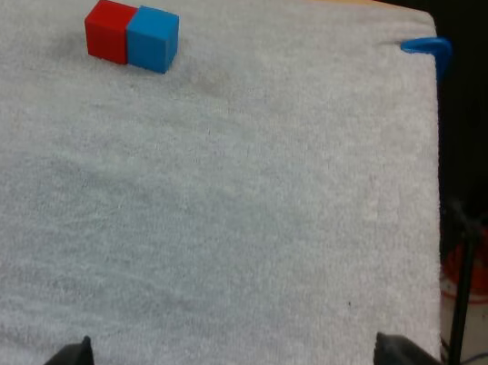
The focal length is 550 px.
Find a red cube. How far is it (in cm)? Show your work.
Pixel: (109, 17)
Edge pixels: (84, 26), (125, 34)
Apparent size = √((125 - 84)² + (34 - 26)²) = 42 px
True size ≈ 4.1 cm
Distance from the camera = focal length × true size / apparent size = 550 × 4.1 / 42 = 53.7 cm
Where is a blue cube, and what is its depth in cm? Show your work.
Pixel: (154, 28)
Edge pixels: (126, 32), (176, 45)
Apparent size = √((176 - 126)² + (45 - 32)²) = 52 px
True size ≈ 5.2 cm
Distance from the camera = focal length × true size / apparent size = 550 × 5.2 / 52 = 55.0 cm
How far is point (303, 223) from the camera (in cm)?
46.4
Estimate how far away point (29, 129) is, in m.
0.495
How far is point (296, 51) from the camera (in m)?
0.592
